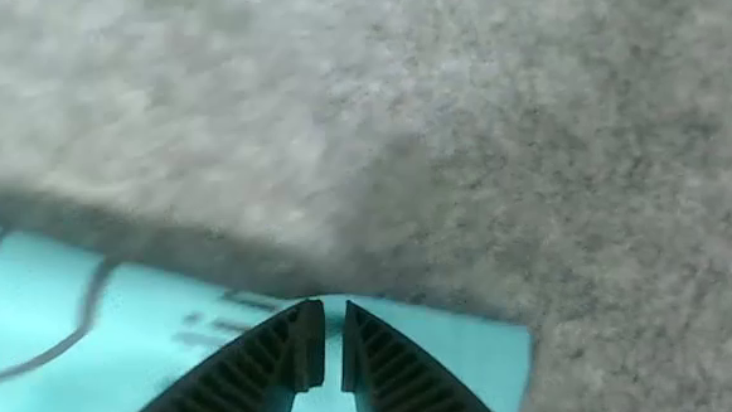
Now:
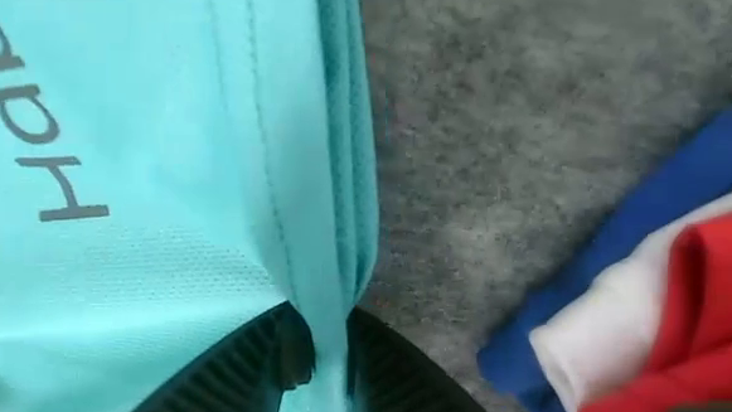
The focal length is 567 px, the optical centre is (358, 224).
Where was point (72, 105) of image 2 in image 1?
hidden
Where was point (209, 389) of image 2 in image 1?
on the gripper
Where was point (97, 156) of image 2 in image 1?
hidden
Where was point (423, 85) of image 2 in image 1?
[661, 410]
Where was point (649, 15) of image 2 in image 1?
out of view
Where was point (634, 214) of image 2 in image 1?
out of view
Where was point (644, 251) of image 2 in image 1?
out of view
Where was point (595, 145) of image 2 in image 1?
out of view
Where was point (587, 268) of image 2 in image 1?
out of view
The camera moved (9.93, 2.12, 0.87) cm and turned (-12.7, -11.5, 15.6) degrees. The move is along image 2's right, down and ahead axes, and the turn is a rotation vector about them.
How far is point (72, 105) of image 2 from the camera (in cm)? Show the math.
In image 1: hidden, so can't triangulate
Depth ≈ 12.1 cm
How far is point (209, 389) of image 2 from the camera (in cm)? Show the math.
In image 1: it moves with the camera, so can't triangulate
Depth ≈ 9.9 cm
